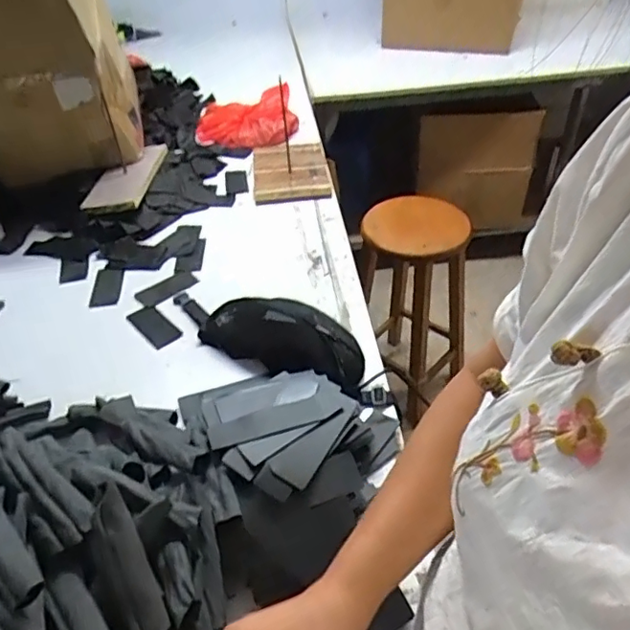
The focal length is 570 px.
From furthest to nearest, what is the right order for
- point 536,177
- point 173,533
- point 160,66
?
point 536,177 → point 160,66 → point 173,533

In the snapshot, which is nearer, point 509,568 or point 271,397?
point 509,568

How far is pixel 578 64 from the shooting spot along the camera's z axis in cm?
191.6

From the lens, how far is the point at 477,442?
29.3cm

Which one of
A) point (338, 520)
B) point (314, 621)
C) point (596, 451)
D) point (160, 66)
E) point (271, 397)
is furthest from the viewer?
point (160, 66)

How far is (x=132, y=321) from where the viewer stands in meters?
1.058

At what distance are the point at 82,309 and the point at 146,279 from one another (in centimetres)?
13.6

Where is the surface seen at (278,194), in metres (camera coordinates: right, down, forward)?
(-0.088, -0.288, 1.364)

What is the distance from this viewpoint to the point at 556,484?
24.4 cm

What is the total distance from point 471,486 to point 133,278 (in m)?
0.978

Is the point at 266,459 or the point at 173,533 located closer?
the point at 173,533

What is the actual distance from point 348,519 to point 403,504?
27.5 centimetres

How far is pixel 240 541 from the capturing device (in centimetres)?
64.2

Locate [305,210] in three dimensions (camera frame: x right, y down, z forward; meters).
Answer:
(-0.021, -0.245, 1.330)

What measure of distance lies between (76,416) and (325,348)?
1.268 ft

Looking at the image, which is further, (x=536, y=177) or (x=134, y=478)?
(x=536, y=177)

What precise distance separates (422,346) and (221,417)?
3.499 feet

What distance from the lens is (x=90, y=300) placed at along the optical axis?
111.9 centimetres

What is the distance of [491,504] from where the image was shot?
270 millimetres

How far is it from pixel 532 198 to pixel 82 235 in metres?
1.740

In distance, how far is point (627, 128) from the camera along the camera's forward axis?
0.940 feet

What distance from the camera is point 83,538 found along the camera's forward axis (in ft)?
1.822

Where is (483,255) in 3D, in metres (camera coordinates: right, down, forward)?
(0.631, -0.225, 2.141)
